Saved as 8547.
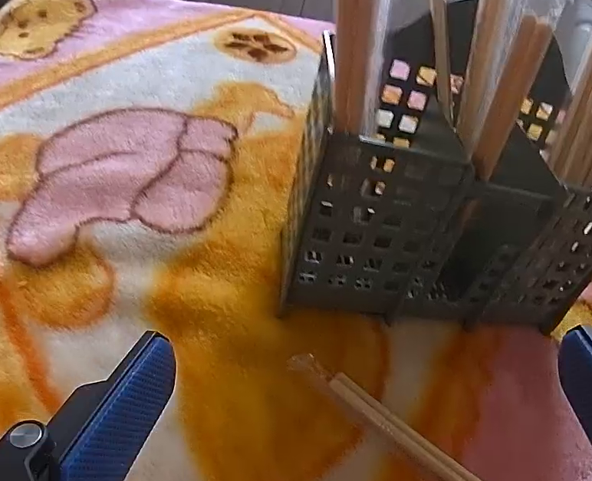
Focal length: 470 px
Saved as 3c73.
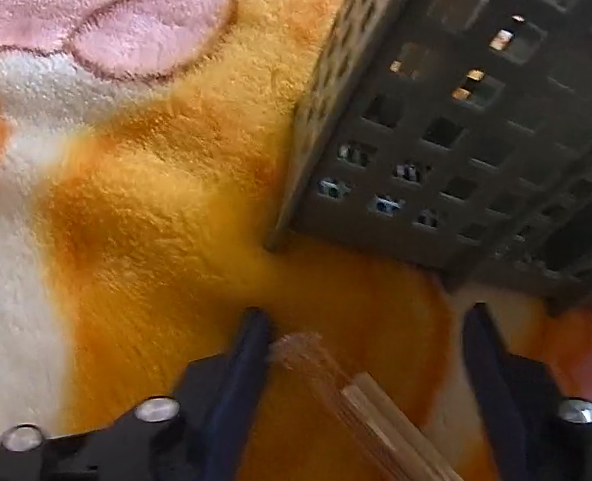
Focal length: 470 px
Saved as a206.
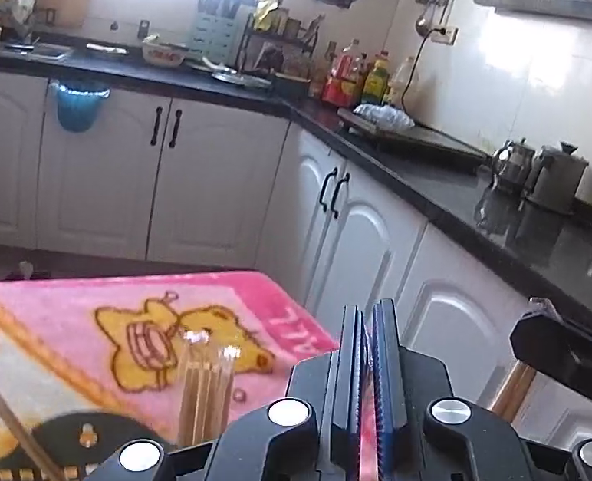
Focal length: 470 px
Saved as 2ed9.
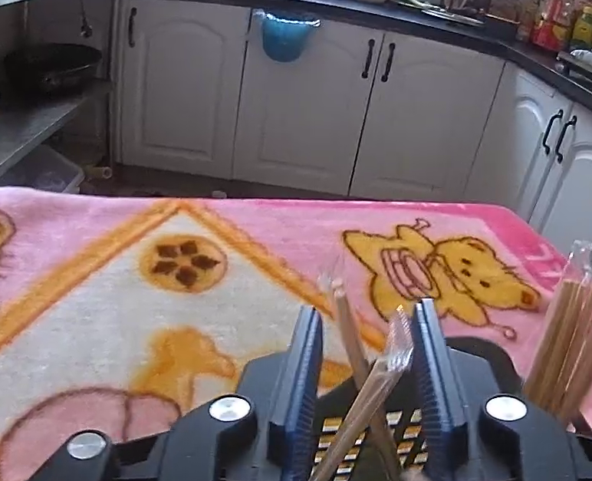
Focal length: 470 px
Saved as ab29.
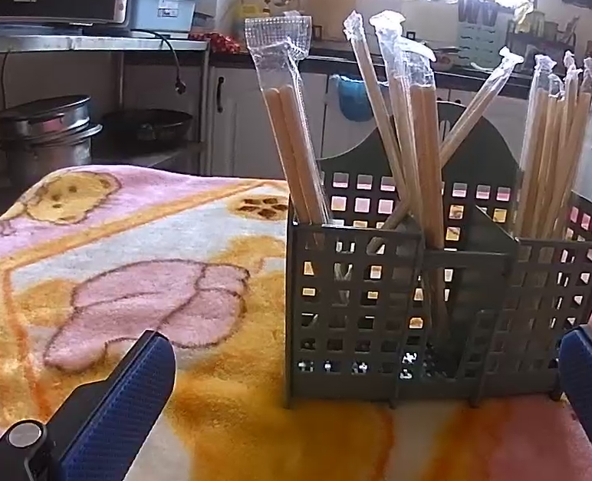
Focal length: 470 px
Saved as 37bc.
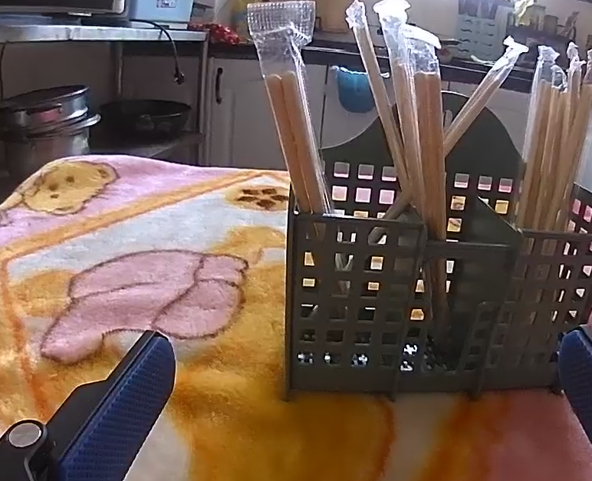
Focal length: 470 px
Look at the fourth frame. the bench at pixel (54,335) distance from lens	14in
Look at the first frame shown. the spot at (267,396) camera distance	8in
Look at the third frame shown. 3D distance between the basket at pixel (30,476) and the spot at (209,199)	55in
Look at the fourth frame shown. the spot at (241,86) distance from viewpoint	56in
